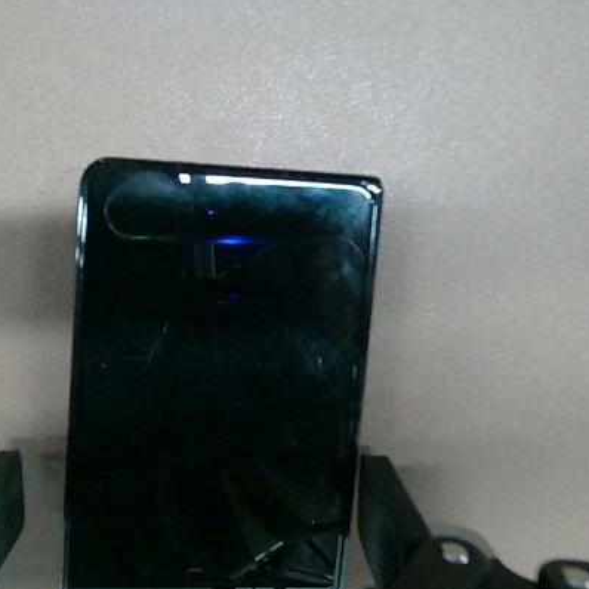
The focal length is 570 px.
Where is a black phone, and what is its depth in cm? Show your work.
Location: (227, 277)
Endpoints: (73, 382), (361, 401)
Size in the image = √((361 - 73)² + (401 - 382)²) = 289 px
True size ≈ 6.6 cm
Depth = focal length × true size / size in the image = 570 × 6.6 / 289 = 13.0 cm
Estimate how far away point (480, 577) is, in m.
0.098
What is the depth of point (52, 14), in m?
0.141
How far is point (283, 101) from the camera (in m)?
0.142
